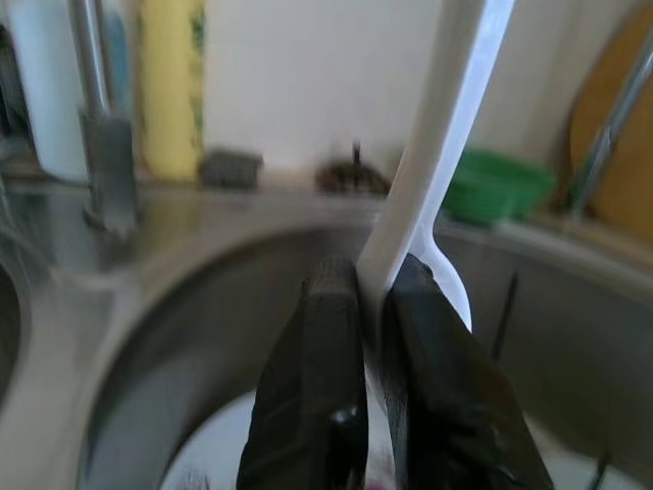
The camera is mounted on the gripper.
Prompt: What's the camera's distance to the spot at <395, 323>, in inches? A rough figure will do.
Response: 3 in

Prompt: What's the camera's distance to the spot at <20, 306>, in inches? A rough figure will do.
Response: 8 in

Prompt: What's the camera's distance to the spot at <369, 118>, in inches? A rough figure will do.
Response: 16 in

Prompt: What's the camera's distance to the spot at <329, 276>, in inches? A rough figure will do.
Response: 3 in

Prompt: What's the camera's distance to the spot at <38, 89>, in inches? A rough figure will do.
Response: 11 in

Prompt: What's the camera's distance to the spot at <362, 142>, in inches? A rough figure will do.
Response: 17 in

